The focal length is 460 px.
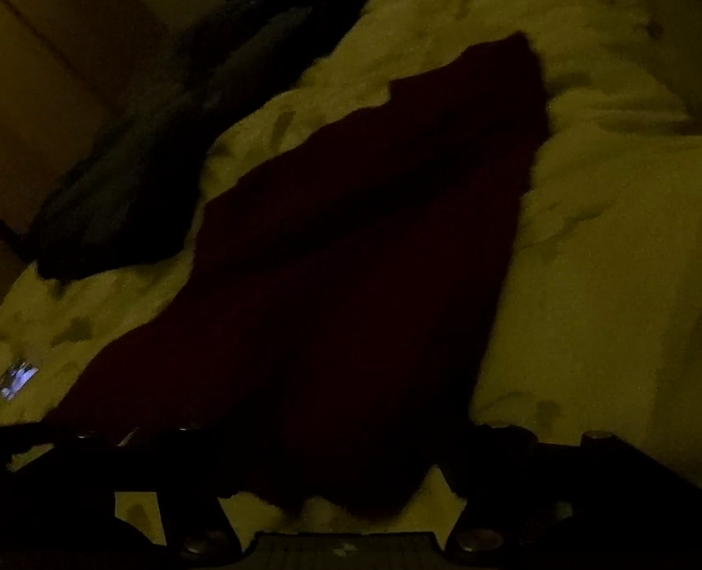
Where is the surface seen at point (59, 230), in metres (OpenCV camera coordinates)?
(-0.427, -0.084, 0.581)

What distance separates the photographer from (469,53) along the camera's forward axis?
1.379 ft

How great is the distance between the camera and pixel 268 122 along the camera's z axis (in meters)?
0.692

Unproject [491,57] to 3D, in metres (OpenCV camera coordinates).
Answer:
(0.131, -0.212, 0.383)

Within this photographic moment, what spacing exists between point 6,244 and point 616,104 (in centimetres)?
189.0

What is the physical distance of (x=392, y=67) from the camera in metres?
0.668

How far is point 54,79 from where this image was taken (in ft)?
5.196

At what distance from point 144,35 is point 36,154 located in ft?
4.175

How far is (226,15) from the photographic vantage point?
877 millimetres

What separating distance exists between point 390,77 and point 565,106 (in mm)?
374

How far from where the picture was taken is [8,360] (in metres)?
0.591

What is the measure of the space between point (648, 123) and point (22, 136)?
6.602ft

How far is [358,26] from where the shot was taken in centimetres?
78.4

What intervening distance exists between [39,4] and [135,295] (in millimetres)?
1999

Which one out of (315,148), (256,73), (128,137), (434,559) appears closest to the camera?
(434,559)

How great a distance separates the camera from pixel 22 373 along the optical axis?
21.28 inches

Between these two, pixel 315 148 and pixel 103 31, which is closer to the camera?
pixel 315 148

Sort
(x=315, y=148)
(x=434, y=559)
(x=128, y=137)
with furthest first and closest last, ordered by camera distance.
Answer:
(x=128, y=137)
(x=315, y=148)
(x=434, y=559)

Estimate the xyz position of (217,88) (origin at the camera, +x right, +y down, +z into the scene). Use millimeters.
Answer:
(-247, -370, 789)

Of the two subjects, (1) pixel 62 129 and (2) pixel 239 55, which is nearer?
(2) pixel 239 55

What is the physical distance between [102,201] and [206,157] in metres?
0.204

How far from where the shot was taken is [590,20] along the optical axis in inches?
13.51

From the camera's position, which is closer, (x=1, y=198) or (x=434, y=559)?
(x=434, y=559)
